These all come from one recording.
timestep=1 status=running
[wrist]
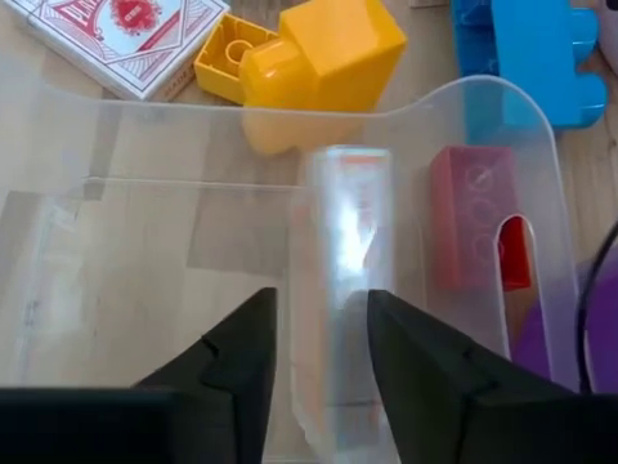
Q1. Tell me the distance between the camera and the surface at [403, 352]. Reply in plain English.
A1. In camera coordinates, the surface at [403, 352] has a depth of 3 inches.

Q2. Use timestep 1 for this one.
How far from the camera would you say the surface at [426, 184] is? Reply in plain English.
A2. Along the camera's viewing axis, the surface at [426, 184] is 8 inches out.

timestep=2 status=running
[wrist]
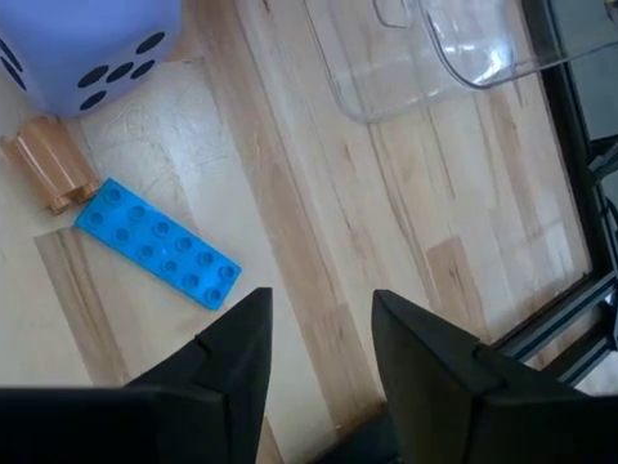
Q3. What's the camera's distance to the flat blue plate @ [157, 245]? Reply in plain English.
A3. The flat blue plate @ [157, 245] has a depth from the camera of 9 inches.

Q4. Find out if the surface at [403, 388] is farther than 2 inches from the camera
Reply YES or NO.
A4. YES

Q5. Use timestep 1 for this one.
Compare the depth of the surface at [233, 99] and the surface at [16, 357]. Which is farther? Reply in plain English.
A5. Comparing how far the surface at [233, 99] and the surface at [16, 357] are from the camera, the farther is the surface at [233, 99].

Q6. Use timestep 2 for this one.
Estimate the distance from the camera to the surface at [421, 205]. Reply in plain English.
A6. The estimated depth of the surface at [421, 205] from the camera is 14 inches.

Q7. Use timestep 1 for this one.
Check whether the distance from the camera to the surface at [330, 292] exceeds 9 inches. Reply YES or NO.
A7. NO

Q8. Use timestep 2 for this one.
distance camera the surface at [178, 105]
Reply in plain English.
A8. The surface at [178, 105] is at a depth of 10 inches.

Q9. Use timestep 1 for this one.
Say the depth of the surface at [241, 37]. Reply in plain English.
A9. The surface at [241, 37] sits 8 inches from the camera.

